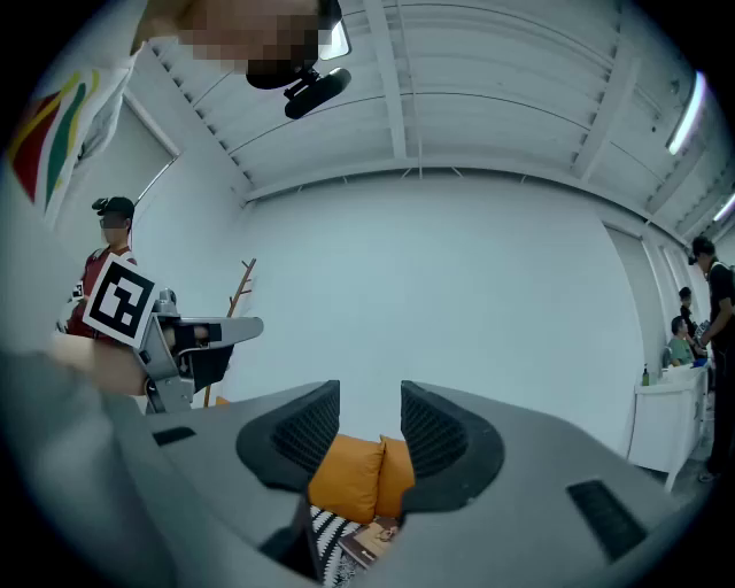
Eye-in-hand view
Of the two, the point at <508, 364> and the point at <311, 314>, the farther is the point at <311, 314>.
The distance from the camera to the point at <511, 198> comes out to 1131 millimetres.
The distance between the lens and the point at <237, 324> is 168 millimetres.
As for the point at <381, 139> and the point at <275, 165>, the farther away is the point at <275, 165>.
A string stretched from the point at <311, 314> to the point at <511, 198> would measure 1871 millimetres.
